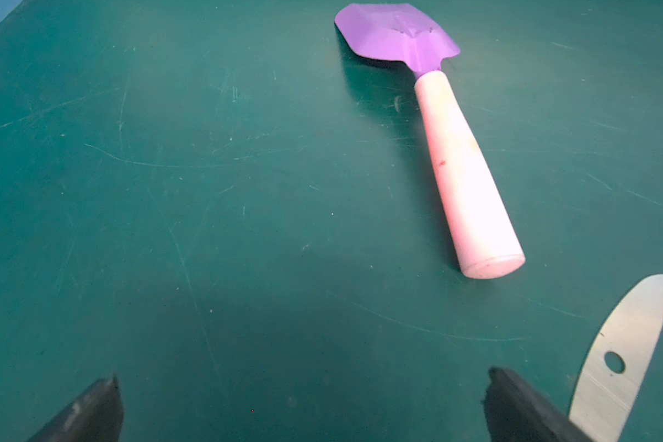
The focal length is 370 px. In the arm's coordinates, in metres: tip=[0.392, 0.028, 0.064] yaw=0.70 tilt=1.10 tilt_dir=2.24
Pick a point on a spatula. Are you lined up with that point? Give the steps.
Spatula: pixel (386, 31)
Where the gripper would land if lowered vertically: (288, 414)
Error right in the image ~ 0.060 m
Error up in the image ~ 0.188 m
Image right, in the arm's axes = (cos(yaw), sin(yaw)) = (cos(0.70), sin(0.70)) = (0.765, 0.644)
Image up, in the arm's axes = (-sin(yaw), cos(yaw)) = (-0.644, 0.765)
Move = error right * image right + error up * image up = 0.060 * (0.765, 0.644) + 0.188 * (-0.644, 0.765) = (-0.075, 0.182) m
Goal = tip + move = (0.392, 0.028) + (-0.075, 0.182) = (0.317, 0.210) m
Length of the move = sqrt((-0.075)**2 + 0.182**2) = 0.197 m
Lined up (within 0.02 m)? 0.197 >= 0.02, so no
